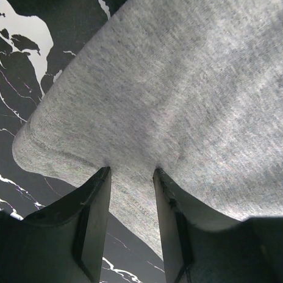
What depth does the camera see the grey t-shirt at [196, 87] at?
A. 11.1 cm
B. 21.6 cm
A
What depth does the camera see the spot at [277, 87] at?
A. 22.3 cm
B. 10.4 cm
B
What depth does the camera see the spot at [164, 224] at?
A. 11.3 cm
B. 24.8 cm
A
